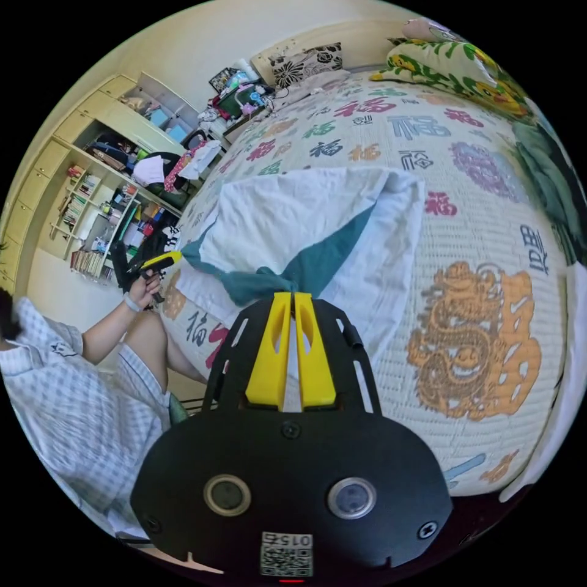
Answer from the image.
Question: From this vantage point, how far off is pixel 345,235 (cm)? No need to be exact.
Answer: 21 cm.

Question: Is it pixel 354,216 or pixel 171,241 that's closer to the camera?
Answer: Pixel 354,216.

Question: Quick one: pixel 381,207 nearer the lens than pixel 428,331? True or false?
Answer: False.

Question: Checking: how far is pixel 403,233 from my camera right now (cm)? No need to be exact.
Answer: 18 cm.

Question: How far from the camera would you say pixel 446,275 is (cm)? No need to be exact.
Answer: 14 cm.

